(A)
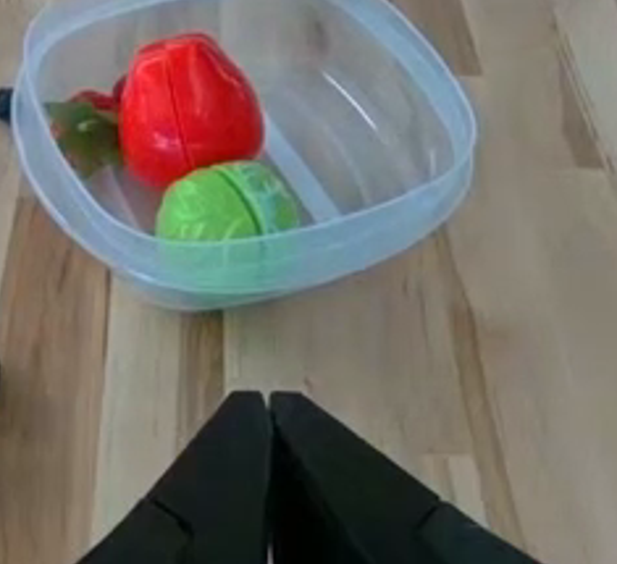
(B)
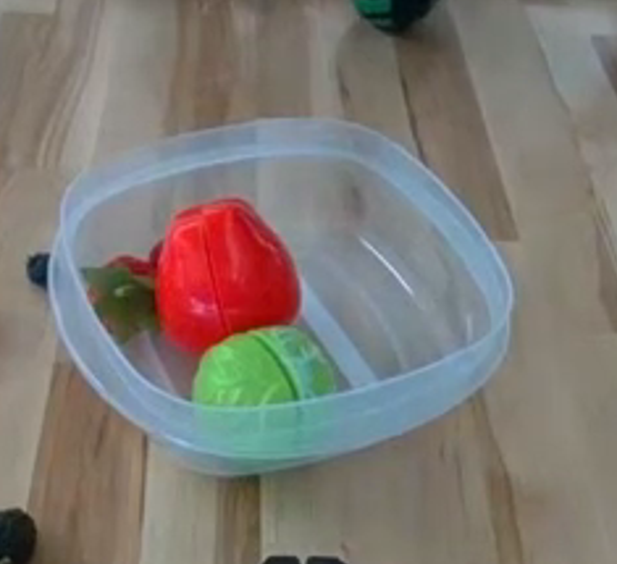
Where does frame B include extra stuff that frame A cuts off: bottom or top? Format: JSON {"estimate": "top"}
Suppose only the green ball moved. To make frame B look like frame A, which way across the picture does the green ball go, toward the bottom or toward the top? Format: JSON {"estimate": "toward the top"}
